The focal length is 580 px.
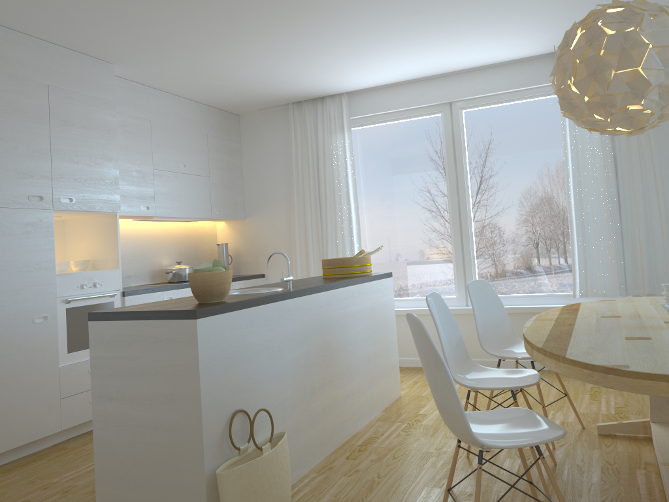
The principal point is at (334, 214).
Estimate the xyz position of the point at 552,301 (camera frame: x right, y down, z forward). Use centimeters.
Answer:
(189, 75, 503)

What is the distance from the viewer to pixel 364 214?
229 inches

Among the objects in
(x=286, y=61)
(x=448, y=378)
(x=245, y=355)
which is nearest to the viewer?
(x=448, y=378)

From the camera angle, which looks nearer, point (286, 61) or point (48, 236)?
point (48, 236)

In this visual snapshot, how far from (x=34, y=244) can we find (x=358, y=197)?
10.1 ft

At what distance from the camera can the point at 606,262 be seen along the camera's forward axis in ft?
15.4

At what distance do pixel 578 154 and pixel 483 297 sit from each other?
6.33 ft

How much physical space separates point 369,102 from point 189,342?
3879 mm

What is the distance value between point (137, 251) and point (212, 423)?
330cm

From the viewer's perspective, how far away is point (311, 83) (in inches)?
211

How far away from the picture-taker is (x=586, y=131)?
482cm

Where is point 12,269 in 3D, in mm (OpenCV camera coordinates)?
(-1984, 340, 3565)

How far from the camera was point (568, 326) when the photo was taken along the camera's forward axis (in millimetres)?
2653

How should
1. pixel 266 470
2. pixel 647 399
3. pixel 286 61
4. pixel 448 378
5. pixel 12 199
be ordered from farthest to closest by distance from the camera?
pixel 286 61
pixel 647 399
pixel 12 199
pixel 266 470
pixel 448 378

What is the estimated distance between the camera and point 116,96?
15.6 feet

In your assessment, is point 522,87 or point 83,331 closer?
point 83,331

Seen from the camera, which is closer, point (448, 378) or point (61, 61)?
point (448, 378)

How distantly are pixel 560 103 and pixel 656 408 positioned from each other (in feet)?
5.78

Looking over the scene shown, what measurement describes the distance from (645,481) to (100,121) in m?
4.05

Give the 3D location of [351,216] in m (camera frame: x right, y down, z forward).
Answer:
(0.17, 0.02, 5.70)

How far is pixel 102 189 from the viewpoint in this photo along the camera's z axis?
4272 mm

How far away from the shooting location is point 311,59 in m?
4.68

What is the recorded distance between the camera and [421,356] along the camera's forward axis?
81.9 inches
